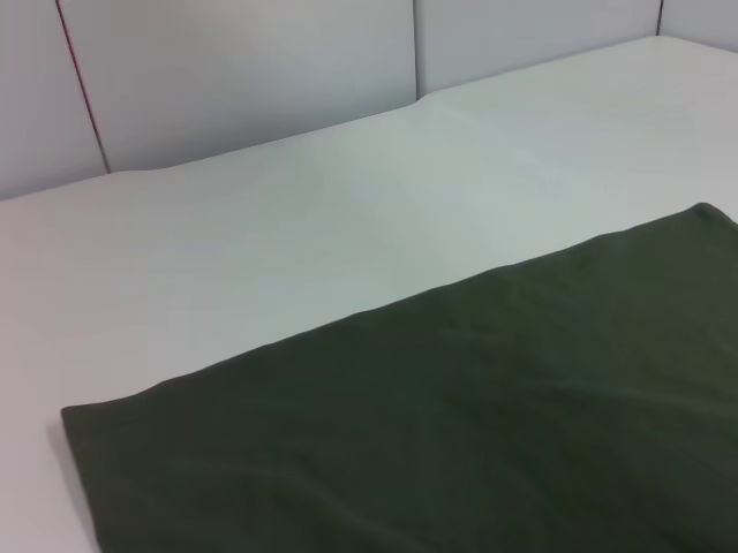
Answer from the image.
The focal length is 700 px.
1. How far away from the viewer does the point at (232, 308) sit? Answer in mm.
534mm
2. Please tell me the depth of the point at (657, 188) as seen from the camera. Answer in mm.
629mm
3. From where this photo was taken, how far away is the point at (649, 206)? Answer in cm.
60.4cm
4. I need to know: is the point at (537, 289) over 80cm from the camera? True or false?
false
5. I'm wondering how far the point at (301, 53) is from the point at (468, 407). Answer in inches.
20.6in
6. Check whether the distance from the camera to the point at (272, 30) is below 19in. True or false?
false
